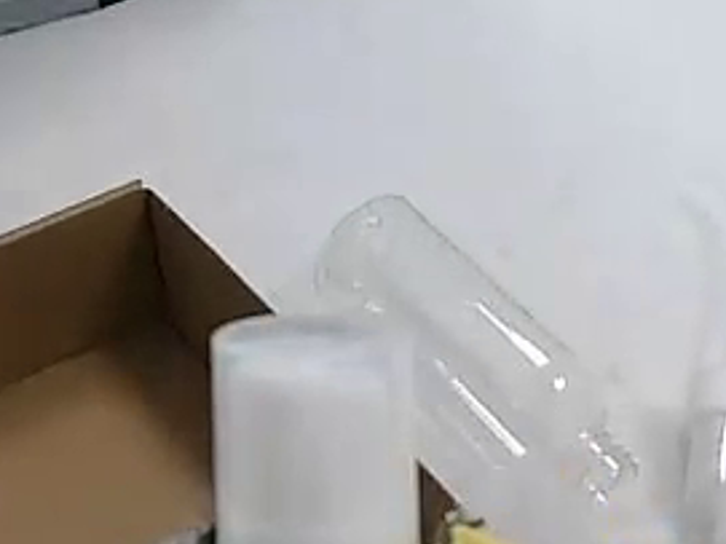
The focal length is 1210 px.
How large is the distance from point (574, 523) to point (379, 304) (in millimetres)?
96

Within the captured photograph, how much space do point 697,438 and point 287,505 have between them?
263 mm

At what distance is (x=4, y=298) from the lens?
1.095 feet

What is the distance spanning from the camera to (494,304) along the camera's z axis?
0.381 metres

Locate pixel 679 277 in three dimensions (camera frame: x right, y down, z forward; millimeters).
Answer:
(102, 2, 392)

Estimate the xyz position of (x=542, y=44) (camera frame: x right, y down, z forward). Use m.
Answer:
(0.071, -0.090, 0.487)

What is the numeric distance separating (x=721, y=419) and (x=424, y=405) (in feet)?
0.281

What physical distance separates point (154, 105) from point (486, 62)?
13.0 centimetres

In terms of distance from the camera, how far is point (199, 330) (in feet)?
1.184

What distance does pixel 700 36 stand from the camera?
49.3cm

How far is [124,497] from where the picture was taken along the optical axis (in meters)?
0.327

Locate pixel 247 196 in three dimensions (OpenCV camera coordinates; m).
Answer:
(-0.040, -0.026, 0.417)

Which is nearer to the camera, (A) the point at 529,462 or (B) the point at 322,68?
(A) the point at 529,462

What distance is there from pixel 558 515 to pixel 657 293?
9.6 cm

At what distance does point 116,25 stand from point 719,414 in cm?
28.4

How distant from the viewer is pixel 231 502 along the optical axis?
10.7cm

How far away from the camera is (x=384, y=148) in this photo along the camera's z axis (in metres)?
0.437

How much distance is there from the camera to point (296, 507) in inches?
4.08

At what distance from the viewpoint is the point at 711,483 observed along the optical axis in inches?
13.11
